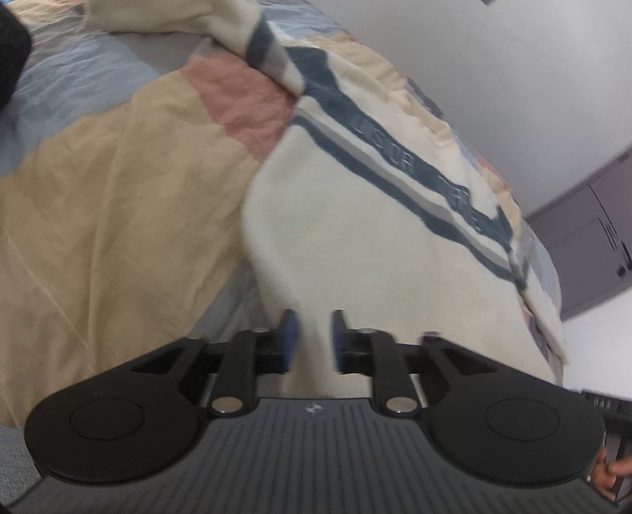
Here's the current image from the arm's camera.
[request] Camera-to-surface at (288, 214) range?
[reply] Roughly 276mm.
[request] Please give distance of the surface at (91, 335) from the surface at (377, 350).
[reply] They're about 175mm apart.
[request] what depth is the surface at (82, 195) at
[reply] The surface at (82, 195) sits about 176mm away.
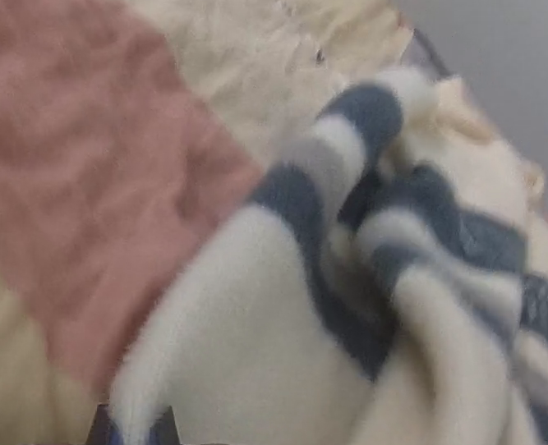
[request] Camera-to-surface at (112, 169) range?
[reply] Roughly 251mm.
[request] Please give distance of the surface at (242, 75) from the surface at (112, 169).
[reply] They're about 154mm apart.
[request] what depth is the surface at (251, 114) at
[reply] The surface at (251, 114) sits about 363mm away.
